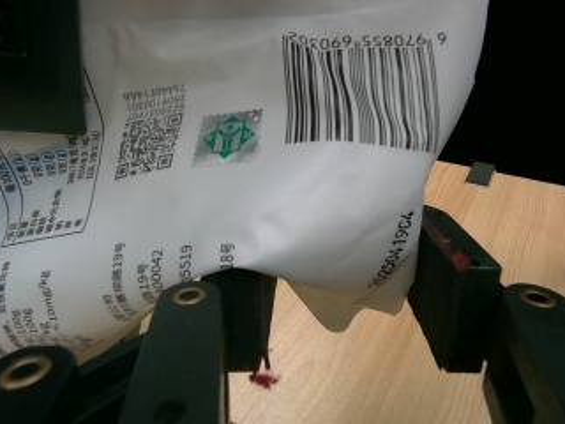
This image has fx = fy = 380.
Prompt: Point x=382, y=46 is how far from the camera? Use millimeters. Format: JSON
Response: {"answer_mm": 70}

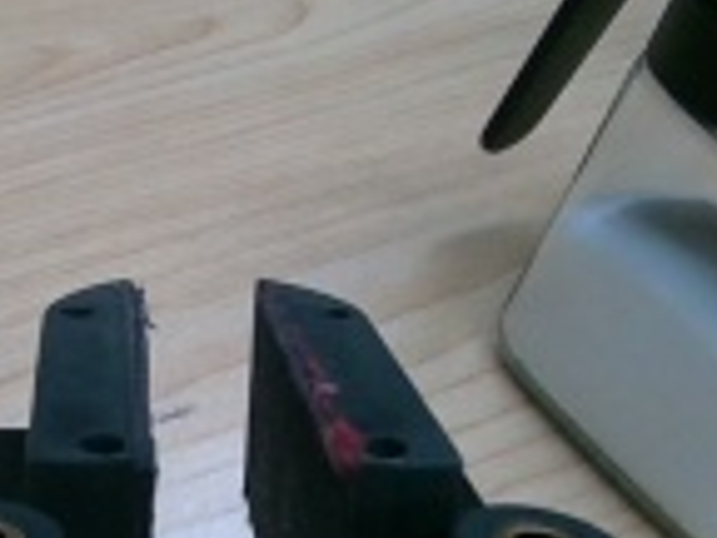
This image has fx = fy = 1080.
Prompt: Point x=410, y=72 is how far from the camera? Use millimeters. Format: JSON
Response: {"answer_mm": 310}

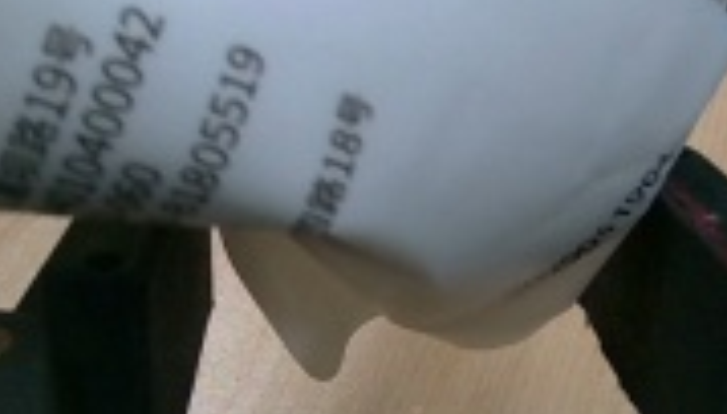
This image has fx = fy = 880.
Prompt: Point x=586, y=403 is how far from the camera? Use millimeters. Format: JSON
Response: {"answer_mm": 163}

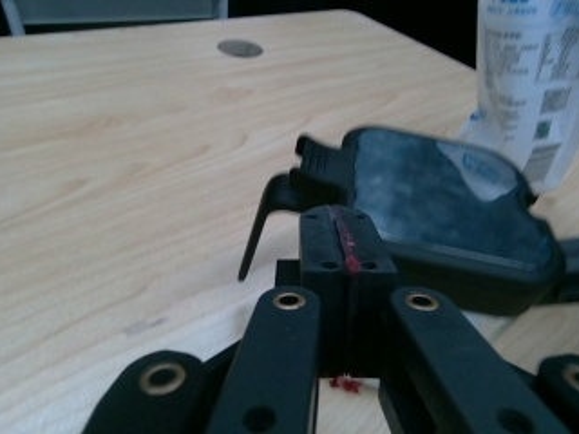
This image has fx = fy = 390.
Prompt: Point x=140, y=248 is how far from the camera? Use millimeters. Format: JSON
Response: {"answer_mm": 210}

